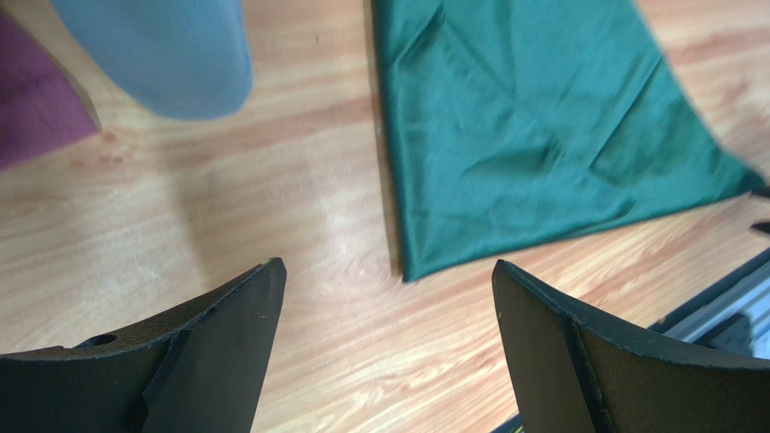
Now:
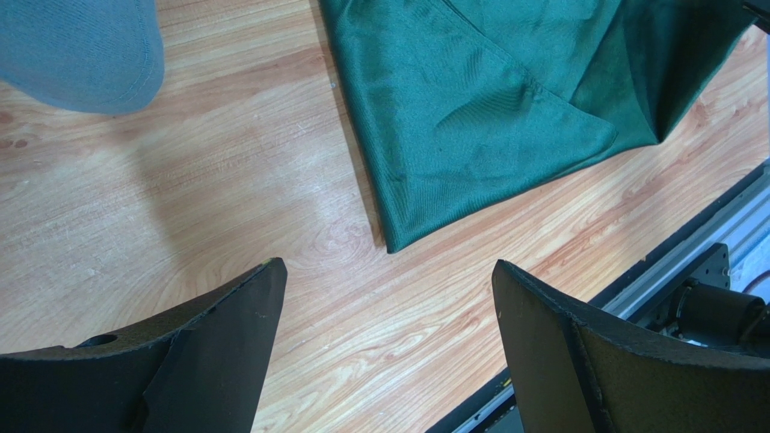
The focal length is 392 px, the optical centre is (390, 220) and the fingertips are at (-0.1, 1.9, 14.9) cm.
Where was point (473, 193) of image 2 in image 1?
[489, 238]
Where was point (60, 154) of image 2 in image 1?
[146, 171]
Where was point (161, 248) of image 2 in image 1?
[215, 260]
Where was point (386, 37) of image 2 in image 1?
[428, 88]
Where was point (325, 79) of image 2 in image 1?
[371, 125]
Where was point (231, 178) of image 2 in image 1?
[282, 204]
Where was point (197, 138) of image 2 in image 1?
[258, 167]
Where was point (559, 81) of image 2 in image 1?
[581, 147]
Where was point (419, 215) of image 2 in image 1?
[436, 251]
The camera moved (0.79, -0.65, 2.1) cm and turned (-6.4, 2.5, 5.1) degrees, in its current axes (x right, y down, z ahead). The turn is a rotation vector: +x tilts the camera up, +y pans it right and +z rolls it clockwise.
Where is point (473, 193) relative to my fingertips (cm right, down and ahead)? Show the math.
Match in image 1: (489, 238)
Lens distortion: small
Corrected for the turn = (489, 238) rotated by (6.4, -2.5, -5.1) degrees = (470, 186)
Shift in y = 186 − 193 = -7 px, too small to triangulate
Depth by eye ≈ 27.7 cm
Right of the camera = (x − centre x) × depth / focal length = (473 − 390) × 27.7 / 392 = 5.9 cm
Down from the camera = (y − centre y) × depth / focal length = (193 − 220) × 27.7 / 392 = -1.9 cm
From the fingertips = (right, down, depth) − fingertips = (5.9, -1.9, 27.7) − (-0.1, 1.9, 14.9) = (6.0, -3.8, 12.8) cm
Between the fingers? no
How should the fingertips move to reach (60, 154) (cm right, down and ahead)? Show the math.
Match in image 1: (146, 171)
Lens distortion: small
Corrected for the turn = (146, 171) rotated by (6.4, -2.5, -5.1) degrees = (111, 148)
Shift in x = 111 − 60 = 51 px
Pixels from centre = 111 − 390 = -279 px
Depth = (focal length × move right − pixels from centre × move ahead) / shift = (392 × 0.79 − (-279) × 2.1) / 51 = (309.68 − (-585.9)) / 51 = 895.58 / 51 = 17.6 cm
Right of the camera ≈ -15.0 cm
Down from the camera ≈ -3.0 cm
From the fingertips = (right, down, depth) − fingertips = (-15.0, -3.0, 17.6) − (-0.1, 1.9, 14.9) = (-14.9, -4.9, 2.7) cm
Between the fingers? no
